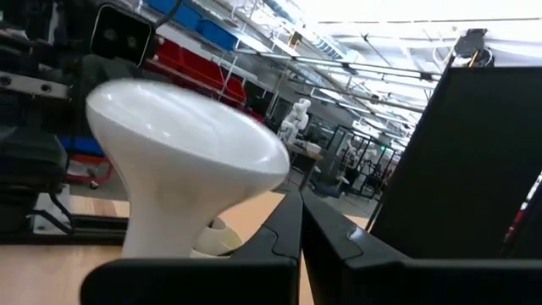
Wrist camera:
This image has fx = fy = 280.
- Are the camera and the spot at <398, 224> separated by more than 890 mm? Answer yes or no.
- Yes
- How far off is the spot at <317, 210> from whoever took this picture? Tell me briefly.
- Maybe 87 mm.
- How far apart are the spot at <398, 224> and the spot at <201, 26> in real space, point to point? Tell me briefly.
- Estimated: 2916 mm.
